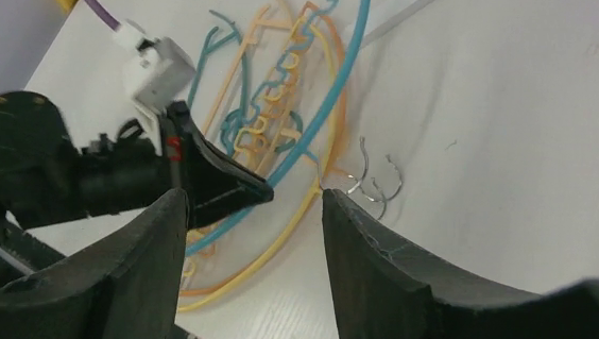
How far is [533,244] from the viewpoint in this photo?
0.462 meters

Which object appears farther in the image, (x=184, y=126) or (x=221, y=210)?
(x=221, y=210)

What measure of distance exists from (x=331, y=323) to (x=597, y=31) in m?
0.422

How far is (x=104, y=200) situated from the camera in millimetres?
333

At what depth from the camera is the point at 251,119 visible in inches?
24.07

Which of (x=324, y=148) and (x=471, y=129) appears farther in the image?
(x=324, y=148)

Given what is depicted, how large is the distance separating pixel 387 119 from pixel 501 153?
127mm

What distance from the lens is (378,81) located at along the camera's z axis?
0.574 m

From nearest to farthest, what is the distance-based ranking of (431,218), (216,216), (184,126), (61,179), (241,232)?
(61,179) < (184,126) < (216,216) < (431,218) < (241,232)

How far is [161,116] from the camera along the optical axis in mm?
328

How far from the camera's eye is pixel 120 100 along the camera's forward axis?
70.8 centimetres

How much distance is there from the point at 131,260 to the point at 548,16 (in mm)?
581

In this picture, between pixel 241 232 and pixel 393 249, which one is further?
pixel 241 232

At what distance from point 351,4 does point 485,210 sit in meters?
0.326

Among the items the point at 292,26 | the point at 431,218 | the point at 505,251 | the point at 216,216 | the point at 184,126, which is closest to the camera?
the point at 184,126

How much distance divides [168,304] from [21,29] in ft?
3.074

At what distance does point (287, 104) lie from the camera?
1.951ft

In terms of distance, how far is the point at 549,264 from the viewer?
45.2 cm

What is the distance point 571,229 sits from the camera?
17.98 inches

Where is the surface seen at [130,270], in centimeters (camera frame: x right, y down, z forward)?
(-3.1, 1.8, 8.2)

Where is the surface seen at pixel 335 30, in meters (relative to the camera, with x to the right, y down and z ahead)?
(0.046, -0.186, 0.608)

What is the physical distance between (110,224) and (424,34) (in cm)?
49.0

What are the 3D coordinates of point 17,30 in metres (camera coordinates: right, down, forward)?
(-0.550, -0.271, 0.831)
